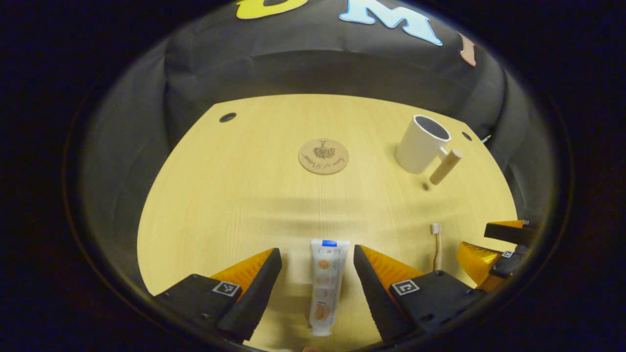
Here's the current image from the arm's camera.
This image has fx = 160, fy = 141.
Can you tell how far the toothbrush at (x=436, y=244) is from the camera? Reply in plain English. Its depth is about 17.3 centimetres.
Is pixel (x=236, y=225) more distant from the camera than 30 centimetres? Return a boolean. False
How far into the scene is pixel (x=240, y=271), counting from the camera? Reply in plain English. It's about 9.1 centimetres away.
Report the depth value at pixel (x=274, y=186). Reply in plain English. Its depth is about 24.2 centimetres.
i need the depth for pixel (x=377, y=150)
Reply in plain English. Its depth is about 30.0 centimetres.
